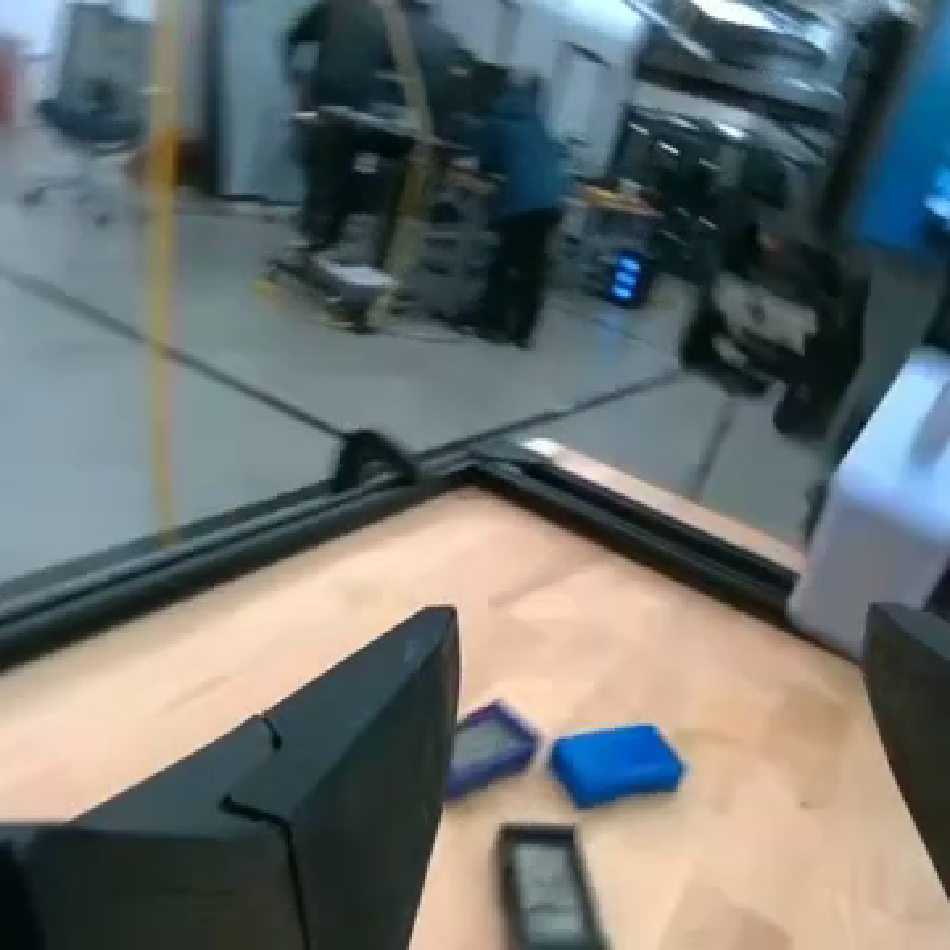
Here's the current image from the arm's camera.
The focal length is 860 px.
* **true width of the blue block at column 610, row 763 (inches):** 1.3
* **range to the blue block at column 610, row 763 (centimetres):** 41.4
